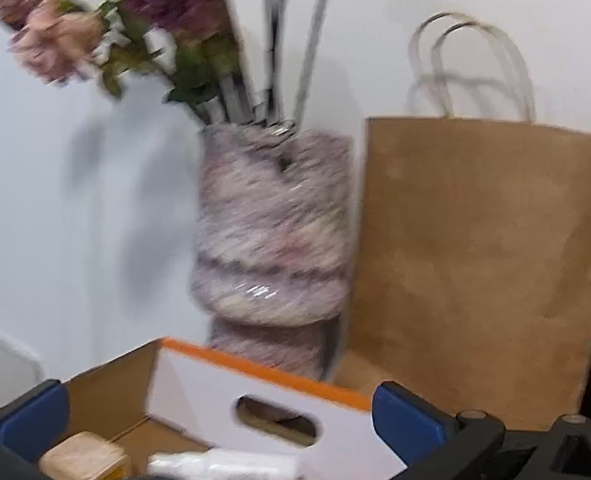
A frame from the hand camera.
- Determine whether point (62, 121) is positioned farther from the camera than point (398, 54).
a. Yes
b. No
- a
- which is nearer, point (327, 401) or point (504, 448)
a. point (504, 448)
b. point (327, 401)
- a
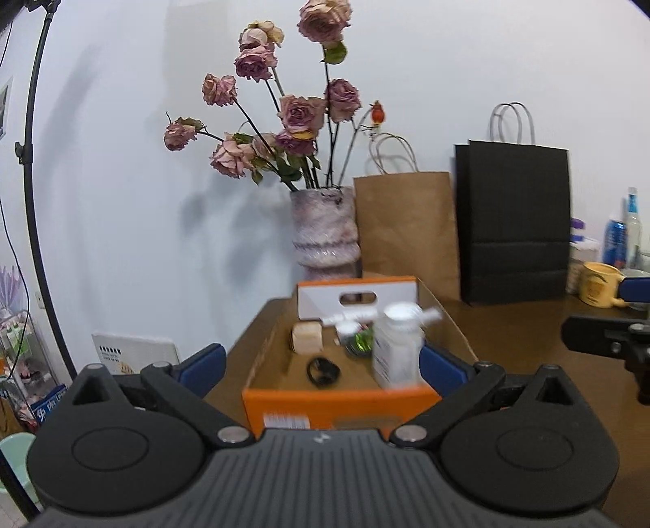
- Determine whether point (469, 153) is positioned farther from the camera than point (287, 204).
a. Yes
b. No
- b
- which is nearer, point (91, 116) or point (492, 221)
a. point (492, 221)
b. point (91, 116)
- a
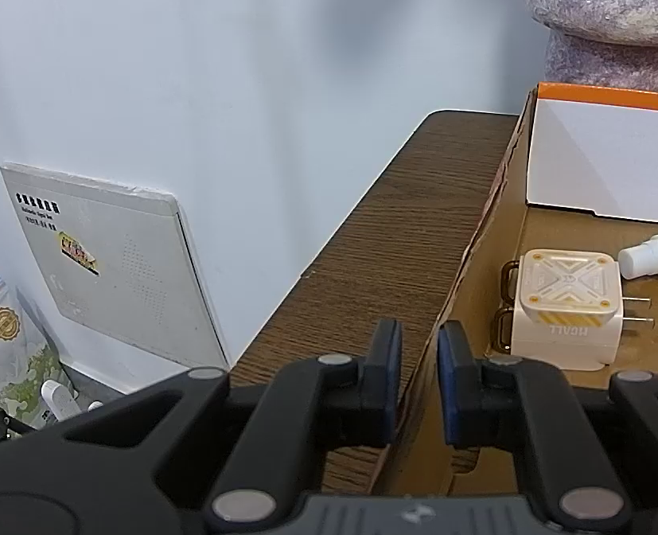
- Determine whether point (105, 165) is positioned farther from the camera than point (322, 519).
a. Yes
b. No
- a
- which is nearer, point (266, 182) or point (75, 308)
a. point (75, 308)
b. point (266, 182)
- b
